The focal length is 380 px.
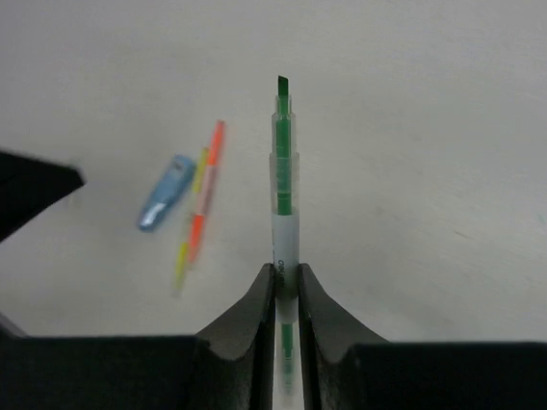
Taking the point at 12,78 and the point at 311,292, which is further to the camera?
the point at 12,78

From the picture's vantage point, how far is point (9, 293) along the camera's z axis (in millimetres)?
448

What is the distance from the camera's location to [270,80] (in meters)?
0.353

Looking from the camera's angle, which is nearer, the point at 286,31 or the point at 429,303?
the point at 429,303

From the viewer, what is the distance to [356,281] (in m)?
0.292

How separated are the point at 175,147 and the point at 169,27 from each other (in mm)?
137

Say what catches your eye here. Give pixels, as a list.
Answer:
- thin green pen (282, 165)

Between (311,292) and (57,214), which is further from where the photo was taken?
(57,214)

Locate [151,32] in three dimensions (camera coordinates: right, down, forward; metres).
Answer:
(-0.132, -0.188, 0.422)

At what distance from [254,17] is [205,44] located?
5.7cm

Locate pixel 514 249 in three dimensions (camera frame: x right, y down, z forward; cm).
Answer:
(16.8, 3.1, 25.2)

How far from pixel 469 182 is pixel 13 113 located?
0.533 m

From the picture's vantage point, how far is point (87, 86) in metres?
0.449

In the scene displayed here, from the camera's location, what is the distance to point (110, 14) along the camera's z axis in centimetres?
45.3

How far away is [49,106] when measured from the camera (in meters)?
0.470

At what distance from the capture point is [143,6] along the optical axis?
1.422 feet

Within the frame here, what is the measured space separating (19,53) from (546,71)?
0.589 m

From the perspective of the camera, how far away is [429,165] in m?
0.284
